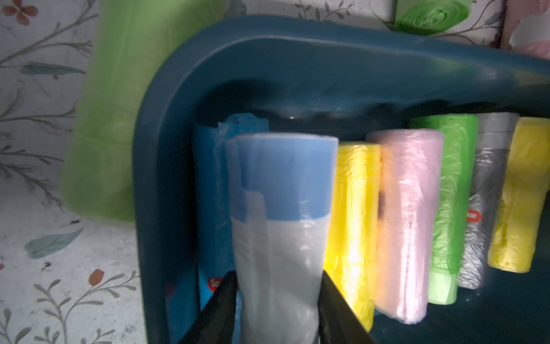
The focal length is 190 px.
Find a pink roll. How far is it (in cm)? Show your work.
Pixel: (411, 148)
Edges: (405, 129), (405, 323)
Size in pixels = 323 - 129 = 194 px
Actual size: about 12.8 cm
Depth = focal length * actual size / size in pixels = 190 * 12.8 / 194 = 12.5 cm
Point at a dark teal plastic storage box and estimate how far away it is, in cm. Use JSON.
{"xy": [331, 79], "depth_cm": 11.0}
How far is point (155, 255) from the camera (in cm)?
6.9
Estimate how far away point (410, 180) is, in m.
0.127
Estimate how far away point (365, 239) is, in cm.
12.9
